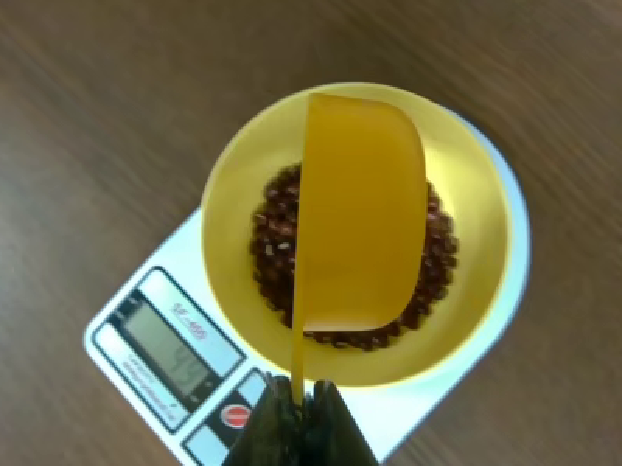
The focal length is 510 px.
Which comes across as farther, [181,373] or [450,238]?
[181,373]

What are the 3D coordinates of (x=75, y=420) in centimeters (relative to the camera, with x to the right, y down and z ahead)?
(-12.9, 10.2, 27.7)

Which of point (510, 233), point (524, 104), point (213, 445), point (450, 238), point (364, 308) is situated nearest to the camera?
point (364, 308)

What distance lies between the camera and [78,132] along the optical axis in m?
0.306

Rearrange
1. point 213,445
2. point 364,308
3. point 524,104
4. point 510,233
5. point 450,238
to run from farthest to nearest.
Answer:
point 524,104, point 213,445, point 450,238, point 510,233, point 364,308

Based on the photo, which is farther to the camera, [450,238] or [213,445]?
[213,445]

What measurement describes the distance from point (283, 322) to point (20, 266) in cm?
17.5

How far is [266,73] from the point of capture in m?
0.302

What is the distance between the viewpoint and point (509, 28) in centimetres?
29.3

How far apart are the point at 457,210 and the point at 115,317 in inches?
7.14

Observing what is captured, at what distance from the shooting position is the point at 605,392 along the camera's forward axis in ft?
0.833

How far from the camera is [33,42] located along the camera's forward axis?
0.321m

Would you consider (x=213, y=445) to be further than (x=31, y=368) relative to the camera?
No

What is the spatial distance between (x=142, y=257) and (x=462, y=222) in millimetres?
177

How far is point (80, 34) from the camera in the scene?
31.9 centimetres

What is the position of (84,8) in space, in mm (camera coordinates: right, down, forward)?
(-147, -146, 322)

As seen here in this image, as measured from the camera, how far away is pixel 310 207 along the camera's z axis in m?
0.113

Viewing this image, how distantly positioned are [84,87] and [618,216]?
31.9cm

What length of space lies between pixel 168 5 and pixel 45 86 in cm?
9.3

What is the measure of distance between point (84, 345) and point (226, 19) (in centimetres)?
21.2

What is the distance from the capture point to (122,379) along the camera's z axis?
0.264 m

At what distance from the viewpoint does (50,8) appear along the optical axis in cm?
32.5

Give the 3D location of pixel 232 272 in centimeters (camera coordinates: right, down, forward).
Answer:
(-3.3, 1.7, 21.3)
